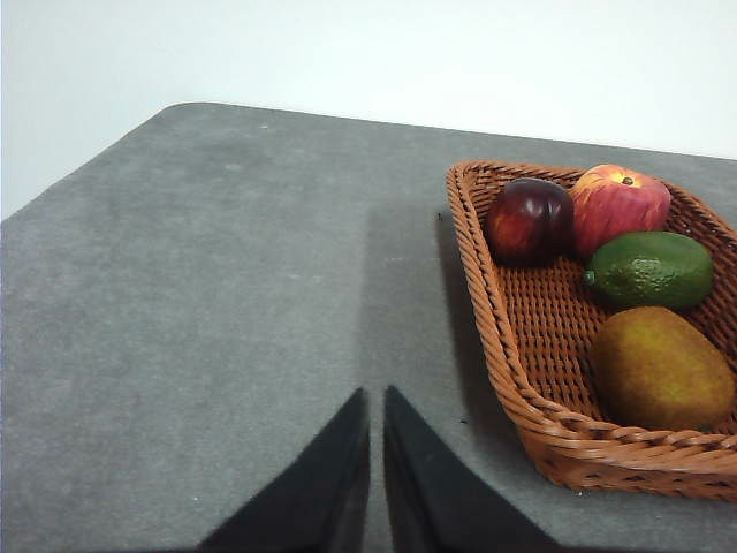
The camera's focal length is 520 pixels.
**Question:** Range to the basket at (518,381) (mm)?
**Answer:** 210 mm

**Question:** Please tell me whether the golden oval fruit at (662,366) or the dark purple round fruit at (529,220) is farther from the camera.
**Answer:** The dark purple round fruit

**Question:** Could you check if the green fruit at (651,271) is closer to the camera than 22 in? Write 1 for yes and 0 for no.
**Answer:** 1

